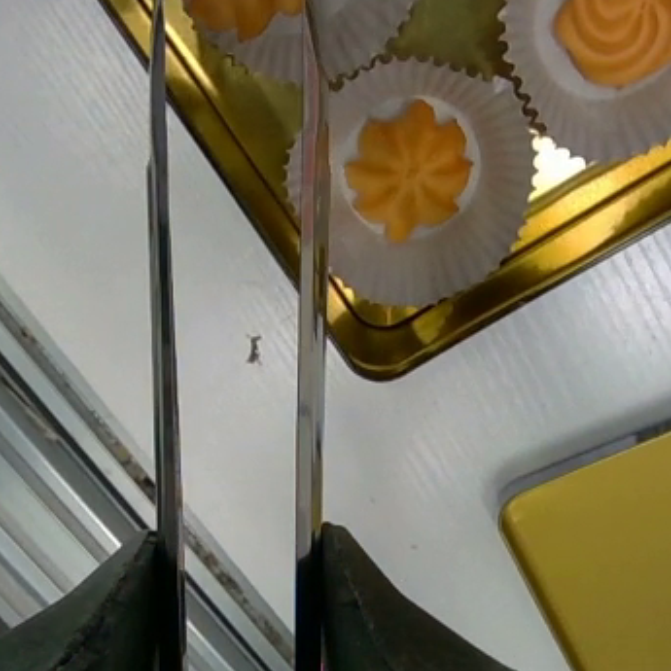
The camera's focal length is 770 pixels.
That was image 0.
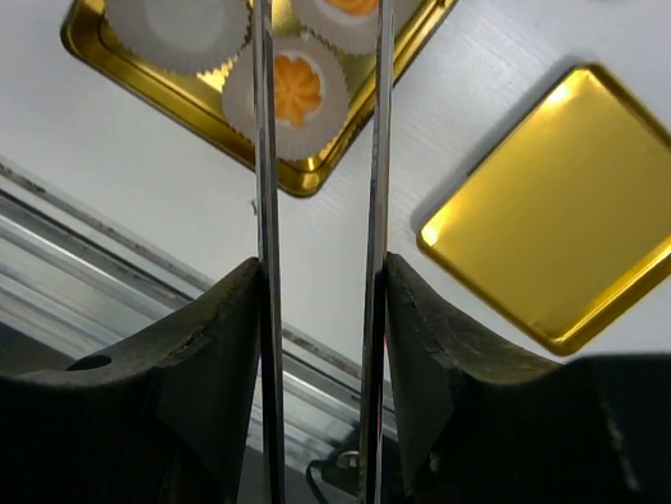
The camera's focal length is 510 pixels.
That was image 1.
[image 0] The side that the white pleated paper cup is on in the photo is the right.
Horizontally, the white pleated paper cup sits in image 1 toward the left.
